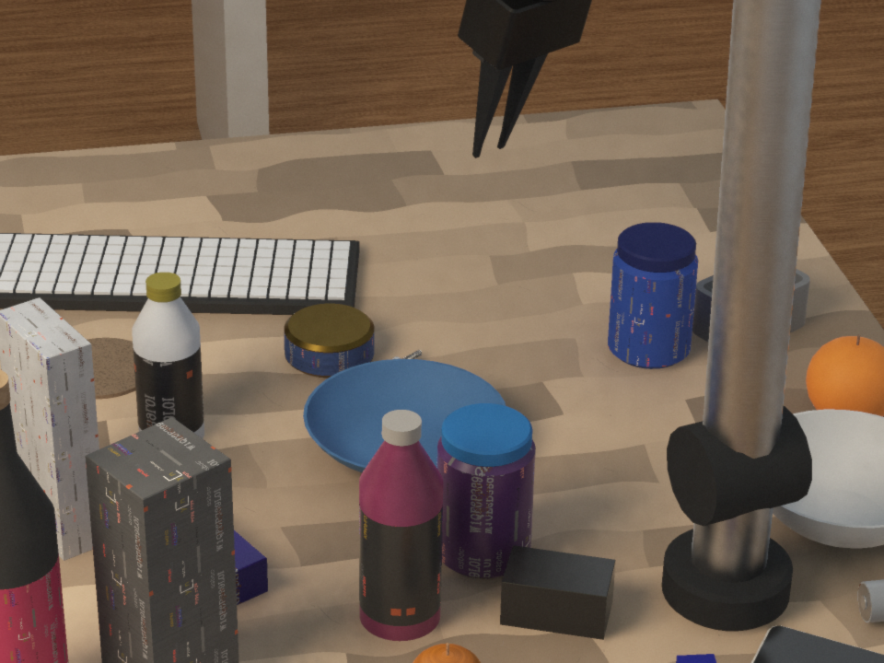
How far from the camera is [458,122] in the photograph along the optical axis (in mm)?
2556

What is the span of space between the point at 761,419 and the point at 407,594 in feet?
1.001

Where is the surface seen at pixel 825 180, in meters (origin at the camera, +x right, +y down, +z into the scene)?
(0.741, -0.293, 4.345)

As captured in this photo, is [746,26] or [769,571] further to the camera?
[769,571]

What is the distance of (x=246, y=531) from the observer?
189.1 centimetres

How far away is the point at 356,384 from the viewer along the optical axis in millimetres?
2043

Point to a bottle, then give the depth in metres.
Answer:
(168, 357), 1.937 metres

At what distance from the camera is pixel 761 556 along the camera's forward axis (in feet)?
5.859

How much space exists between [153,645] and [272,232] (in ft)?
2.541

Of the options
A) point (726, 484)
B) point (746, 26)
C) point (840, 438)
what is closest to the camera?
point (746, 26)

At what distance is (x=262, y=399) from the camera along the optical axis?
81.26 inches

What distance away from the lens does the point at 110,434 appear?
6.599ft

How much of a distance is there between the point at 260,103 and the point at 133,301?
5.754ft

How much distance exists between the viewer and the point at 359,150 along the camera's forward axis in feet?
8.180

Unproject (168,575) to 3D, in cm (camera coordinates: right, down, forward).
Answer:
(-19.6, 17.5, 161.2)

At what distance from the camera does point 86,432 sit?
71.09 inches

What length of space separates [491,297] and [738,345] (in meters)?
0.576

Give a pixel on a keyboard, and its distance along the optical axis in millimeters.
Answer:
(196, 260), 2252 millimeters

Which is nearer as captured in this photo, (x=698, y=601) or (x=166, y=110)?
(x=698, y=601)
